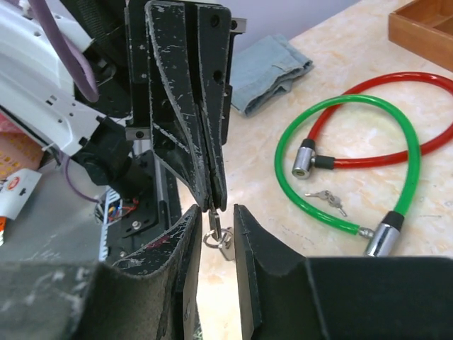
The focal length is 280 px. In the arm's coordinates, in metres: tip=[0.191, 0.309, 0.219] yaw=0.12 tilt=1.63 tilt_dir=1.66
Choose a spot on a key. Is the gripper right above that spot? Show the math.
Key: pixel (334, 201)
Spot straight below the gripper: (297, 318)
Error right in the picture ≈ 0.072 m
Error up in the picture ≈ 0.127 m
Picture right, in the arm's axes = (cos(yaw), sin(yaw)) = (cos(0.12), sin(0.12)) = (0.993, 0.120)
Picture up, in the arm's axes = (-sin(yaw), cos(yaw)) = (-0.120, 0.993)
Move = error right * picture right + error up * picture up = 0.072 * (0.993, 0.120) + 0.127 * (-0.120, 0.993) = (0.056, 0.135) m
New position = tip + move = (0.191, 0.309) + (0.056, 0.135) = (0.247, 0.444) m
Distance to move = sqrt(0.056^2 + 0.135^2) = 0.146 m
Lined up (within 0.02 m)? 0.146 >= 0.02, so no
